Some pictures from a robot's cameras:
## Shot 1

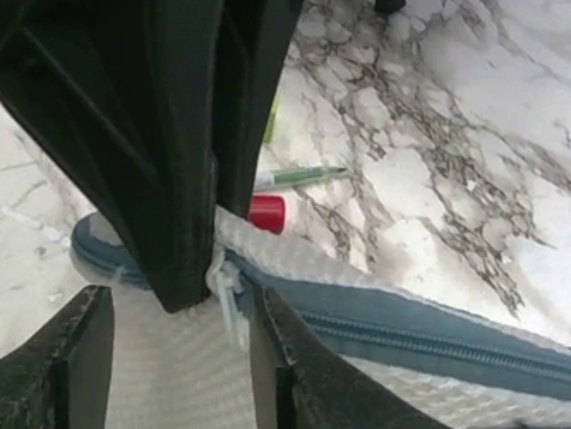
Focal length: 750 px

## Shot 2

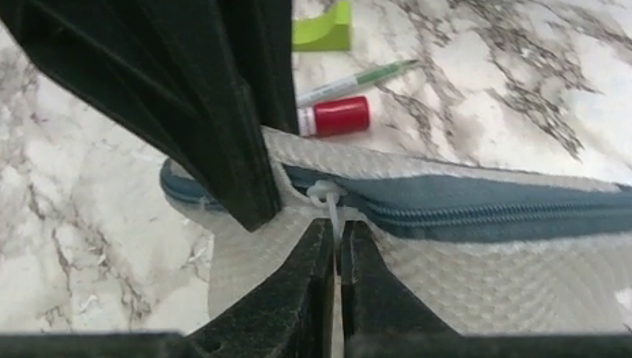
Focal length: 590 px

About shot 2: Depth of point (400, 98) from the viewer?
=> 0.383 m
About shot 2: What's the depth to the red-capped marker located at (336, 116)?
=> 0.359 m
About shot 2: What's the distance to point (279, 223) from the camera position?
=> 0.160 m
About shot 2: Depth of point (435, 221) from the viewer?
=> 0.128 m
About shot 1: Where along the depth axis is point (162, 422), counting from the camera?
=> 0.185 m
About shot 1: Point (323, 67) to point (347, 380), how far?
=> 0.431 m
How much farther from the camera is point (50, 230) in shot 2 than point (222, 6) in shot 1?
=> 0.208 m
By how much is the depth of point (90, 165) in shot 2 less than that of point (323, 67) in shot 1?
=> 0.128 m
